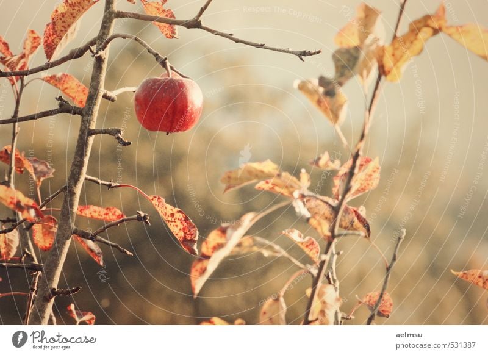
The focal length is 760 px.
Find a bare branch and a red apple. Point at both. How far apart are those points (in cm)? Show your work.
Bare branch: at (212, 31), depth: about 70.3 cm
Red apple: at (168, 103), depth: about 71.7 cm
Difference across the image: about 7.8 cm
Depth difference = 71.7 - 70.3 = 1.4 cm
Straight-line distance = sqrt(difference across the image^2 + depth difference^2) = sqrt(7.8^2 + 1.4^2) = 7.9 cm
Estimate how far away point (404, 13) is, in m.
0.86
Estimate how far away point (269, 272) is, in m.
0.86
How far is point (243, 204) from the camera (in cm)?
84.1
